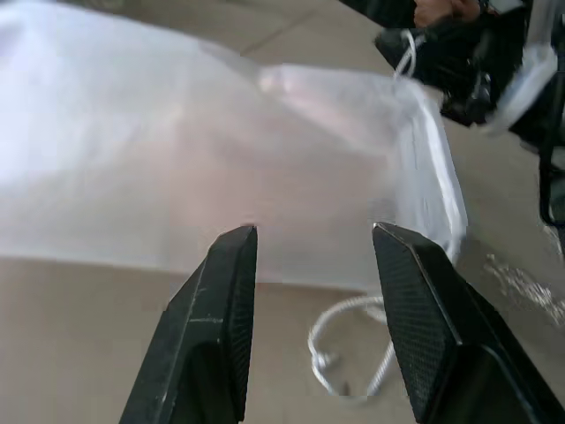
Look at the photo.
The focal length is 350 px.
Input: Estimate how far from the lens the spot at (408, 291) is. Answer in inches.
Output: The depth is 2.9 in.
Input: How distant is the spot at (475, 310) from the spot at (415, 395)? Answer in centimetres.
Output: Around 2.2 cm, point to point.
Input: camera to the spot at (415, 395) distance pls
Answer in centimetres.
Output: Roughly 6.9 cm from the viewpoint.
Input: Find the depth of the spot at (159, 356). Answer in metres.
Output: Roughly 0.058 m from the viewpoint.
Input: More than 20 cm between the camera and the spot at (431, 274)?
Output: Nope
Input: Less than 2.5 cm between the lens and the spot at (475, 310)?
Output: Nope
